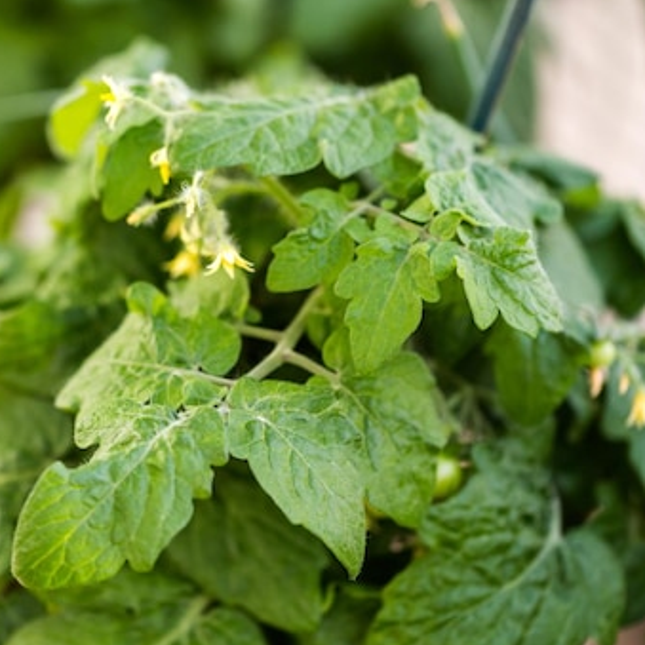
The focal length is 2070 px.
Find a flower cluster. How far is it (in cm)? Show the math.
Pixel: (193, 227)
Opposite edges: (151, 156), (231, 276)
Apparent size = sqrt((231 - 151)**2 + (276 - 156)**2) = 144 px
Actual size ~ 4.0 cm
Distance from the camera = focal length * actual size / apparent size = 2070 * 4.0 / 144 = 57.5 cm
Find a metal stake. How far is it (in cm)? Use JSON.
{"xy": [512, 29], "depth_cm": 63.8}
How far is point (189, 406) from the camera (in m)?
0.54
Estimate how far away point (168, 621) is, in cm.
61.2
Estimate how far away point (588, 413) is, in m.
0.64
